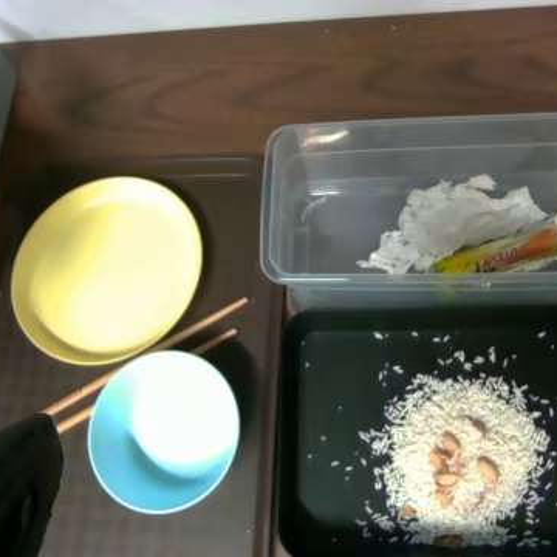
Question: How far off is the wooden chopstick seen at (218, 339) from the hand's fingertips, in centimetres? Leave out the unit.
Answer: 36.3

Question: How far off is the round yellow plate seen at (105, 277) from the hand's fingertips, in centimetres? Leave out the unit.
Answer: 43.3

Question: How far off is the black tray seen at (334, 395) from the hand's fingertips, in centimetres? Leave out the unit.
Answer: 33.6

